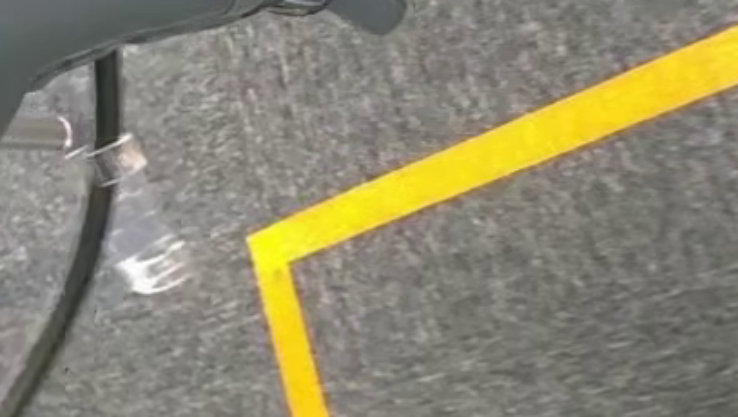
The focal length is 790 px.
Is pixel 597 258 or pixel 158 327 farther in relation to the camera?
pixel 158 327

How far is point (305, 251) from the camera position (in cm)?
69.1

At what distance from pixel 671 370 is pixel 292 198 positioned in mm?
346

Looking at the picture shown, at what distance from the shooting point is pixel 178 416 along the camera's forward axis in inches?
30.28

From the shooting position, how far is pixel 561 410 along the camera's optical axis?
1.858ft

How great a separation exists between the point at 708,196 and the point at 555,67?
14.6cm

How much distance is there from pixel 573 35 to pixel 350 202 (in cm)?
23.0

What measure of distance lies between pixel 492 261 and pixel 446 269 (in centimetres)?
3.9

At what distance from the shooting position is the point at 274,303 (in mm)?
708

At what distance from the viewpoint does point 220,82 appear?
744mm

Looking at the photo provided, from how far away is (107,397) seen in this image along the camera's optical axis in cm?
81.9

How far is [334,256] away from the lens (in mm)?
675

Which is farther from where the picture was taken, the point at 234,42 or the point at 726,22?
the point at 234,42

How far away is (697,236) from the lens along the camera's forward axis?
512mm

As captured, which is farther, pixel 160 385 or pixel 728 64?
pixel 160 385

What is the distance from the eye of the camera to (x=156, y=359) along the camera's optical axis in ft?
2.57

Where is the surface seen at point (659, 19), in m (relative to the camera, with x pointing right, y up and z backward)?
(0.204, 0.133, -0.525)

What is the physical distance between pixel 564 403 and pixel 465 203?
6.56 inches

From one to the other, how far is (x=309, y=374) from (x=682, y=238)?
33.6 cm

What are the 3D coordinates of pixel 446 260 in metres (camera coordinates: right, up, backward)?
(0.063, -0.040, -0.617)

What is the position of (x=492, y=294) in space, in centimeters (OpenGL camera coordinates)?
(9.5, -6.5, -59.6)
